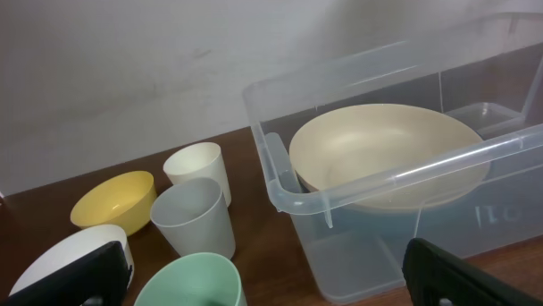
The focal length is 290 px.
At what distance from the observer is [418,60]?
1.355 feet

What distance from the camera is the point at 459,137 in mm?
324

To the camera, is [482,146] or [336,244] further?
[336,244]

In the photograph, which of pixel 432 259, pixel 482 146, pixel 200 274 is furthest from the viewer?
pixel 200 274

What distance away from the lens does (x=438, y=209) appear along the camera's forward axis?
0.210 metres

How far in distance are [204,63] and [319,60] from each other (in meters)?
0.228

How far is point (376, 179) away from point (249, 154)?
1.197ft

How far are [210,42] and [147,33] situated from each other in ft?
0.371

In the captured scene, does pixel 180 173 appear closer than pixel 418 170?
No

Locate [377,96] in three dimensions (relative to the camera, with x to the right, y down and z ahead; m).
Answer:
(0.156, -0.084, 0.430)

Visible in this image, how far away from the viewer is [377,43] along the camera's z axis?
1.930 ft

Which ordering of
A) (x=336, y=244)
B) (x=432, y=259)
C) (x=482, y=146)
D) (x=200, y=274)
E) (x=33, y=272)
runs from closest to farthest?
(x=432, y=259) → (x=482, y=146) → (x=336, y=244) → (x=200, y=274) → (x=33, y=272)

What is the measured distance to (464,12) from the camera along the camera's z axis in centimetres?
58.4

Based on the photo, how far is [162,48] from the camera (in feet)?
1.772

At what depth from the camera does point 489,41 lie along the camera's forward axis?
0.413m

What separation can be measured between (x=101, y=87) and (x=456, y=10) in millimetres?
723

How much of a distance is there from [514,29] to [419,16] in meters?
0.214

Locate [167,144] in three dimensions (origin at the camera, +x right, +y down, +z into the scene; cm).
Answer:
(-22.6, -1.8, 62.6)

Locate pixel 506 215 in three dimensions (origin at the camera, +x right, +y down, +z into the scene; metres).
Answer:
(0.190, 0.050, 0.233)

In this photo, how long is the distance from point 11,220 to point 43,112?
0.212 meters

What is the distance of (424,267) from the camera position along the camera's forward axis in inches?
3.32

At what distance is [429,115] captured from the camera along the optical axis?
36.1cm

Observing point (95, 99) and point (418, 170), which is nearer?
point (418, 170)
